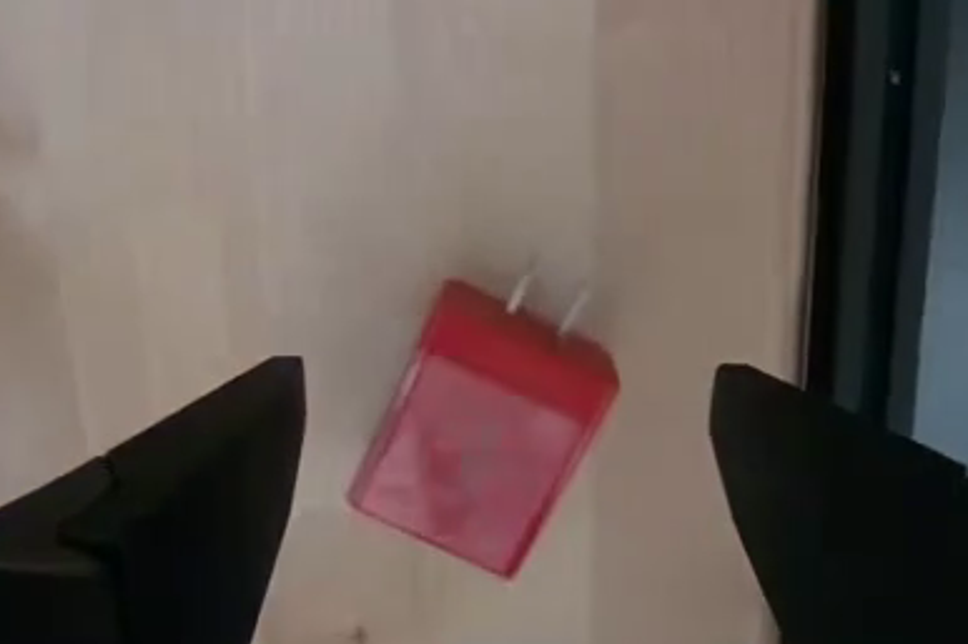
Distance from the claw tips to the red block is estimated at 8 cm.
